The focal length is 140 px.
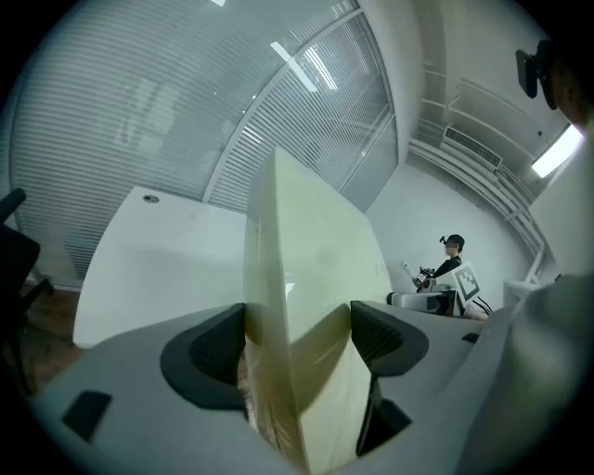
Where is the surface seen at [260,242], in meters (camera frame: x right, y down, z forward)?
(-0.027, 0.005, 0.098)

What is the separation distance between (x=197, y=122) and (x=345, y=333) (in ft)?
2.384

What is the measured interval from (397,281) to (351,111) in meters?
2.147

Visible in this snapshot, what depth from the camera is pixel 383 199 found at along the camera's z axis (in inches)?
76.69

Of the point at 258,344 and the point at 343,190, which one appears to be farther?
the point at 343,190

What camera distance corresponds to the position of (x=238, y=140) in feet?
1.760

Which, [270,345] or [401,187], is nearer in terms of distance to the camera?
[270,345]

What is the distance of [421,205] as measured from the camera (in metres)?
1.670

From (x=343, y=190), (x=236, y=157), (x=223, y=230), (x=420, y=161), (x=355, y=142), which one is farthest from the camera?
(x=420, y=161)

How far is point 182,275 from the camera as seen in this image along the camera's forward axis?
0.860 feet

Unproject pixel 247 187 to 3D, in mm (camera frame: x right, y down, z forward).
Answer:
(-277, -262, 720)

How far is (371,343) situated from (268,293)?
0.239 feet

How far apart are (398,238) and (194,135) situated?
239.5 centimetres

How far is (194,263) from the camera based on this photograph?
310 mm

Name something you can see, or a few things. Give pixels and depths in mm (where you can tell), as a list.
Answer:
- person (452, 263)
- folder (311, 270): 96 mm

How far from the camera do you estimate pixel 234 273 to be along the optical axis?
36.9 centimetres

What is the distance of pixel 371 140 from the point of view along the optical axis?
3.620 ft

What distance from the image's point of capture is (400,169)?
1.849 m
